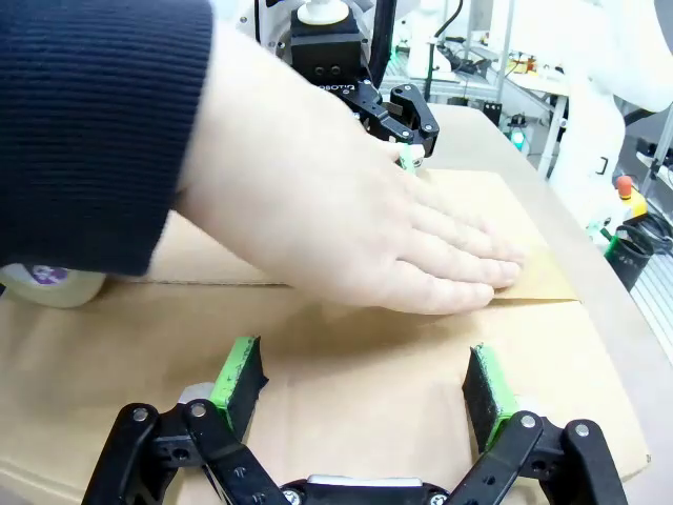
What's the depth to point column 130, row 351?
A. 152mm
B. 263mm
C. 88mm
A
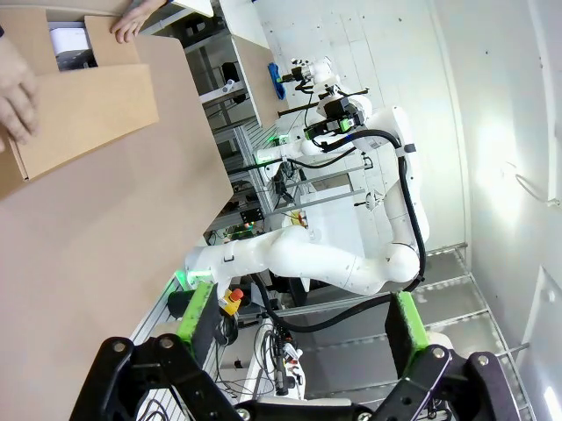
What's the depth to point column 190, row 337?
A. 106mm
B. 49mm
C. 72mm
A
